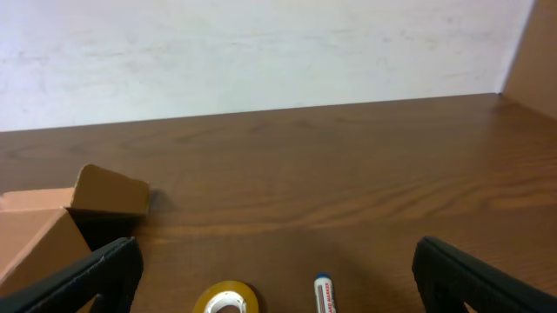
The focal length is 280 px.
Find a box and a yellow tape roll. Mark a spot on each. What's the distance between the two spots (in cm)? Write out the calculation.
Box: at (43, 243), depth: about 19.6 cm
Yellow tape roll: at (229, 292), depth: about 23.9 cm
Gap in the image plane: about 13.4 cm
Depth gap = 23.9 - 19.6 = 4.3 cm
Straight-line distance = sqrt(gap in the image plane^2 + depth gap^2) = sqrt(13.4^2 + 4.3^2) = 14.1 cm
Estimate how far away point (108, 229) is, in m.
0.33
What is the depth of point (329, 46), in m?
0.55
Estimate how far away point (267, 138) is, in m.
0.50
